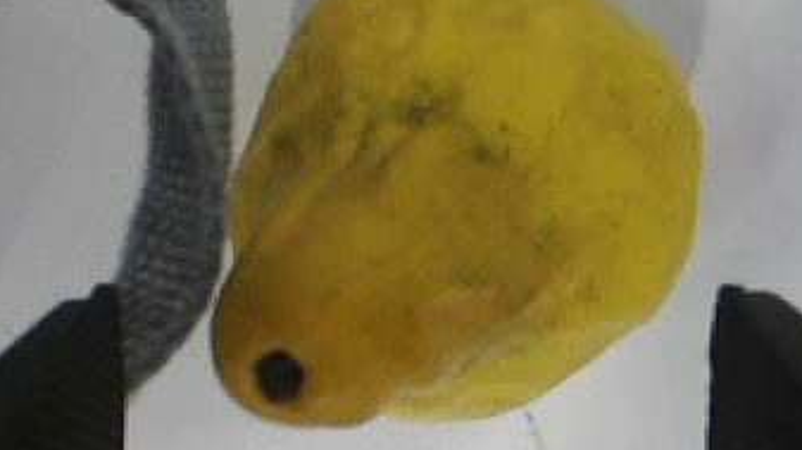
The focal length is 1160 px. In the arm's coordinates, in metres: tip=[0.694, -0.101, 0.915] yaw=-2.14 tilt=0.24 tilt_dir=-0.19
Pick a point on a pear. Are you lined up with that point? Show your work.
Pear: at (462, 196)
Going straight down, the gripper lands at: (421, 291)
Gap right in the image ≈ 0.004 m
Gap up in the image ≈ 0.010 m
Image right, in the arm's axes = (cos(yaw), sin(yaw)) = (cos(-2.14), sin(-2.14)) = (-0.539, -0.842)
Image up, in the arm's axes = (-sin(yaw), cos(yaw)) = (0.842, -0.539)
Move = gap right × image right + gap up × image up = 0.004 × (-0.539, -0.842) + 0.010 × (0.842, -0.539) = (0.006, -0.009) m
Goal = tip + move = (0.694, -0.101) + (0.006, -0.009) = (0.700, -0.110) m
Distance to move = √(0.006² + (-0.009)²) = 0.011 m
Lined up (within 0.02 m)? 0.011 < 0.02, so yes
